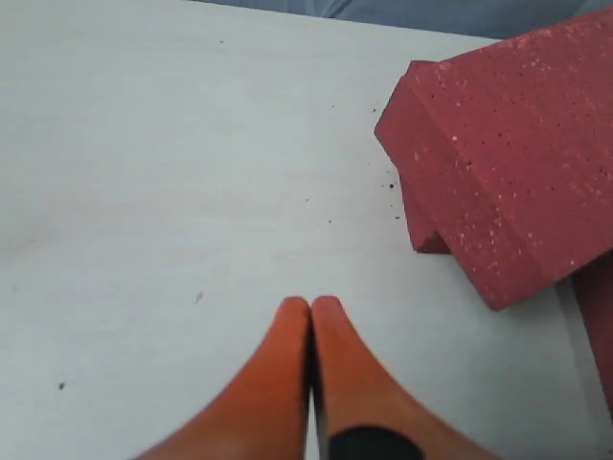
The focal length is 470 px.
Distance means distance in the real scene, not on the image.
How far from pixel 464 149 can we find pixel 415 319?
0.118 m

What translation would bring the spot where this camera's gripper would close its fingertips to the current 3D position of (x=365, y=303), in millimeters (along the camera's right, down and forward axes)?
(34, 25, 163)

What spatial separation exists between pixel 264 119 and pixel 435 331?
0.179m

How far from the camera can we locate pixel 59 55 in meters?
0.322

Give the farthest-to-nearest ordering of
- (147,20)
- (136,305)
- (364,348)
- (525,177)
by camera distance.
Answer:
1. (147,20)
2. (136,305)
3. (525,177)
4. (364,348)

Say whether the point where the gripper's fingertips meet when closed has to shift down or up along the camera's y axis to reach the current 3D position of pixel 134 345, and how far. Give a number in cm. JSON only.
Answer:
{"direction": "down", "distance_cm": 4.0}

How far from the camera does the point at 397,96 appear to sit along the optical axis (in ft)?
0.764

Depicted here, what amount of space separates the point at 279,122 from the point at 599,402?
26.7cm

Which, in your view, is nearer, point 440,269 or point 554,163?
point 554,163

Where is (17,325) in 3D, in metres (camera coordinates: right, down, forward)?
(-0.145, 0.059, 0.241)

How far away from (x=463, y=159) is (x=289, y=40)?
0.694 ft

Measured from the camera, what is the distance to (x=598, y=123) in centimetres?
23.8

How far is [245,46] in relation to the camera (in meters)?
0.360

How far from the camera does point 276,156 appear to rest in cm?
31.9

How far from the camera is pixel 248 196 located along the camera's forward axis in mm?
301

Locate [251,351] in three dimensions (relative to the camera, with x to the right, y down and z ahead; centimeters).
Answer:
(-2.9, 7.8, 25.8)

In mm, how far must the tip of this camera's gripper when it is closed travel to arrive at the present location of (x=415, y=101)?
142

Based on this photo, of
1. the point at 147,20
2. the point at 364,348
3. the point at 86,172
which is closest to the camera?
the point at 364,348

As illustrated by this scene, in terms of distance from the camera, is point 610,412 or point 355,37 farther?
point 355,37

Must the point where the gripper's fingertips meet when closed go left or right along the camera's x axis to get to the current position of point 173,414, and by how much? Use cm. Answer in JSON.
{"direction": "left", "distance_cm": 6.7}

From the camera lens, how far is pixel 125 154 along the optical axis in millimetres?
297

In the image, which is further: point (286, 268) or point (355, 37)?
point (355, 37)

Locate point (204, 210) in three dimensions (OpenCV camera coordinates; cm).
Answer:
(-6.2, 0.1, 29.1)

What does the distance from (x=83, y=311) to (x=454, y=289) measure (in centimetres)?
21.6

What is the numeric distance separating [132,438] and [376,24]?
34.9 centimetres

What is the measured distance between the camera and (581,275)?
30.7cm

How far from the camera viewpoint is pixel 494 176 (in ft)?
0.690
